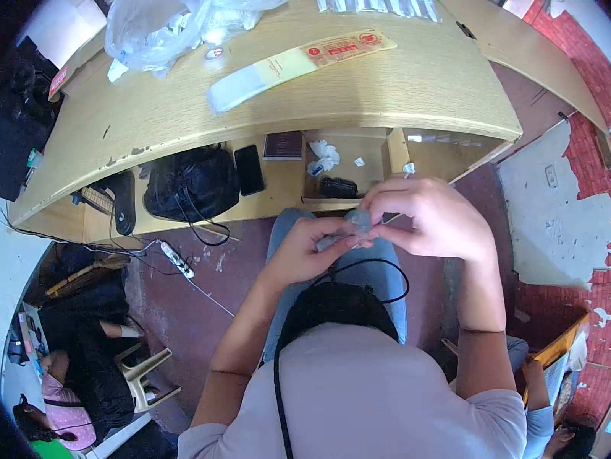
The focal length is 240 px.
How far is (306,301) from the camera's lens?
42.4 cm

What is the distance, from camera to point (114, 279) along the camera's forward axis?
47.14 inches

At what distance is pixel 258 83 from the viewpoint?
0.243 meters

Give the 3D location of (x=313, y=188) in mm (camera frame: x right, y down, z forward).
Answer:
(24, -124, 707)

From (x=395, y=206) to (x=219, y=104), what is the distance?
238 mm

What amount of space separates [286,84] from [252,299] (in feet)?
0.926

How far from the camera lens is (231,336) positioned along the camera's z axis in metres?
0.312

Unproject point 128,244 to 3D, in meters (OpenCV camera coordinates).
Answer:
(-1.140, 0.089, 1.183)

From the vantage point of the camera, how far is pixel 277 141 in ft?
2.474

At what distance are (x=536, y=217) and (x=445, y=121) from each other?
55.02 inches

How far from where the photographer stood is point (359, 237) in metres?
0.297

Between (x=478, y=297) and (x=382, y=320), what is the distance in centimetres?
21.6

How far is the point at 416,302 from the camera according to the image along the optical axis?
1.114m

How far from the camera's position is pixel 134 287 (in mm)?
1235

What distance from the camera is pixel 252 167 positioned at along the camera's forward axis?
0.742 metres

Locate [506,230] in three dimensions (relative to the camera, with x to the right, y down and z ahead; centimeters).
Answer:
(142.5, 0.0, 121.7)

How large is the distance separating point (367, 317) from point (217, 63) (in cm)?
50.2
